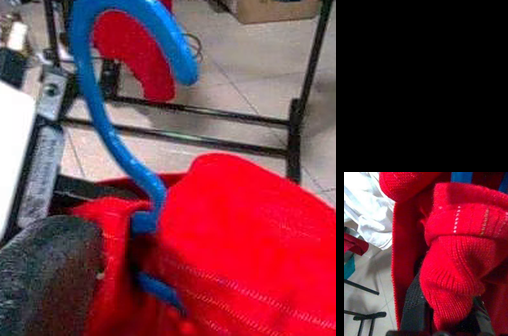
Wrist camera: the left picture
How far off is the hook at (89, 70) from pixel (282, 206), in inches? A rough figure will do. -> Going straight from pixel (282, 206) to the hook at (89, 70) covers 3 inches.
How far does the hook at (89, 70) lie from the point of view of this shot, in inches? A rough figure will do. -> The z-distance from the camera to the hook at (89, 70) is 6 inches.
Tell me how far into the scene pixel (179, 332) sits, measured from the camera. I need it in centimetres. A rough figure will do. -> The range from the camera to pixel (179, 332) is 17 centimetres.
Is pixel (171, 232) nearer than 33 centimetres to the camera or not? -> yep
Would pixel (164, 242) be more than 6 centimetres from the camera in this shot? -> yep
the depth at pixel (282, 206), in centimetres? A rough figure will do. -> Pixel (282, 206) sits 15 centimetres from the camera.
